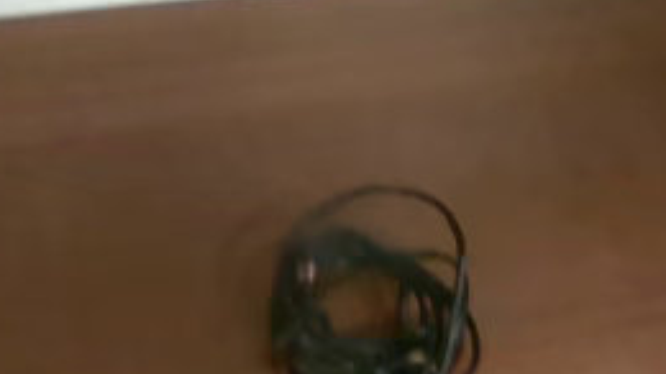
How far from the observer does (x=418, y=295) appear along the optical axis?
618mm

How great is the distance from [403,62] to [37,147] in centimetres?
33.7

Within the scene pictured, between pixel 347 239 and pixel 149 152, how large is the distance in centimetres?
17.2

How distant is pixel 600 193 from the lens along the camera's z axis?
28.34 inches

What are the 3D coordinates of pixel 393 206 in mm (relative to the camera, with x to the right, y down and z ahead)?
(46, 15, 671)

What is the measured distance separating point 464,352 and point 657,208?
0.773 feet

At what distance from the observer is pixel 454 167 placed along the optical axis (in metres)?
0.708

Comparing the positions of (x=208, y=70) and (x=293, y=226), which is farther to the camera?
(x=208, y=70)

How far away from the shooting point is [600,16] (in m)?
0.870

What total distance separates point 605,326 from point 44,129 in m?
0.459

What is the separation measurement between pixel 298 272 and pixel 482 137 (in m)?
0.230

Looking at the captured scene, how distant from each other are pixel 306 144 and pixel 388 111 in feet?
0.284

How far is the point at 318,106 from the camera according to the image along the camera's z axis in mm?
724

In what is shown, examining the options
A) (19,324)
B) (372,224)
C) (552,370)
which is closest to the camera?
(19,324)

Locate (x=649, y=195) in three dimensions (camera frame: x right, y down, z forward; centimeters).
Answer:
(26.7, 0.7, 72.8)

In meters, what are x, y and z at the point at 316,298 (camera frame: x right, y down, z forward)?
(-0.013, 0.078, 0.597)

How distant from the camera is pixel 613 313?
2.129 ft

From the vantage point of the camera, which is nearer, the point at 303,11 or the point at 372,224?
the point at 372,224

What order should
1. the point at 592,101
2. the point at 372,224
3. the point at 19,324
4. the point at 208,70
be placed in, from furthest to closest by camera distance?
the point at 592,101
the point at 208,70
the point at 372,224
the point at 19,324

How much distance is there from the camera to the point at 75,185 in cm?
62.7

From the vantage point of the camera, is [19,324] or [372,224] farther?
[372,224]

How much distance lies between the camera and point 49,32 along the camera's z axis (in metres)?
0.720

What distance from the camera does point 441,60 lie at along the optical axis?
78.6 cm
